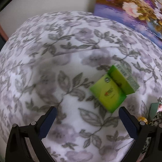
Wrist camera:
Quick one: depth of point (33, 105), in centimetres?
approximately 15.4 cm
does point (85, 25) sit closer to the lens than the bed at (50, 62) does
no
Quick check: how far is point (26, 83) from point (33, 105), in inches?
approximately 2.5 in
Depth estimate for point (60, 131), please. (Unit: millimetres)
approximately 136 mm
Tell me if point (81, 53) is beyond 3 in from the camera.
yes
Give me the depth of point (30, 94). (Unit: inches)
approximately 6.4 in
